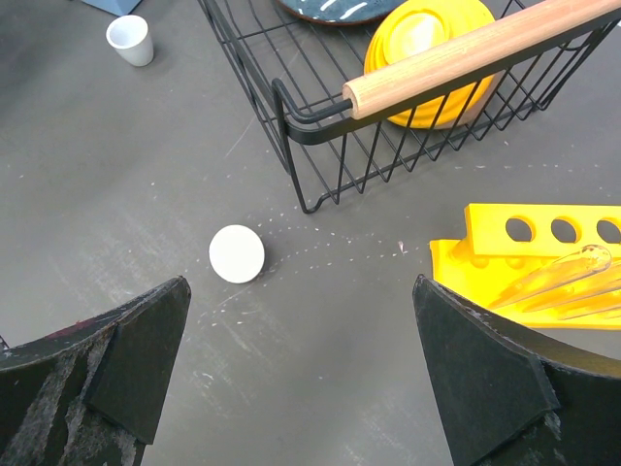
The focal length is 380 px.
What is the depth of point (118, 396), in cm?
9.5
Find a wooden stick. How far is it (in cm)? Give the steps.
Location: (414, 75)
Edge pixels: (474, 31), (488, 64)
Apparent span = √((488 - 474)² + (64 - 31)²) = 36 px
Physical span ≈ 1.8 cm
Distance from the camera = focal length × physical span / apparent span = 380 × 1.8 / 36 = 19.0 cm
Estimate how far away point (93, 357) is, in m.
0.08
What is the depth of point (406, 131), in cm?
28.6
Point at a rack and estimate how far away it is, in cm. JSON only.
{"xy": [259, 43], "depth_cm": 44.6}
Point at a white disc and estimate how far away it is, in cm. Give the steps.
Location: (236, 248)
Edge pixels: (236, 225), (236, 282)
Apparent span = 282 - 225 = 57 px
Physical span ≈ 5.2 cm
Distance from the camera = focal length × physical span / apparent span = 380 × 5.2 / 57 = 34.7 cm
